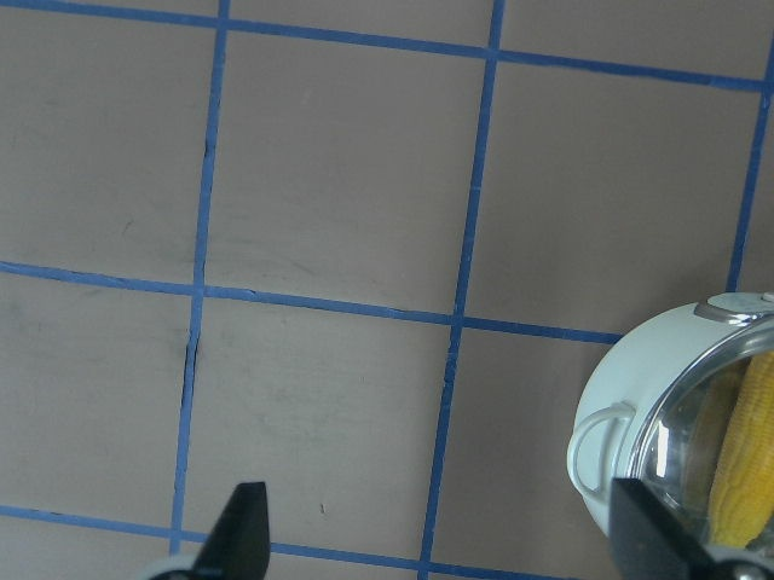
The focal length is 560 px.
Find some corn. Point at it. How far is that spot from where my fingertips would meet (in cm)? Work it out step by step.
Where the fingertips would meet: pixel (433, 492), depth ≈ 16.0 cm
Corn: pixel (743, 486), depth ≈ 43.0 cm
Forward = object depth − fingertip depth = 43.0 − 16.0 = 27.0 cm
Right of the fingertips ≈ 25.9 cm
Down from the fingertips ≈ 9.4 cm
Straight-line distance = √(forward² + right² + down²) = √(27.0² + 25.9² + 9.4²) = 38.6 cm
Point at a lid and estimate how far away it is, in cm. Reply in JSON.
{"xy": [703, 456], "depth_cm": 48.5}
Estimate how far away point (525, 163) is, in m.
0.50
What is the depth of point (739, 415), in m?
0.44
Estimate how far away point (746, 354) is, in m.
0.38
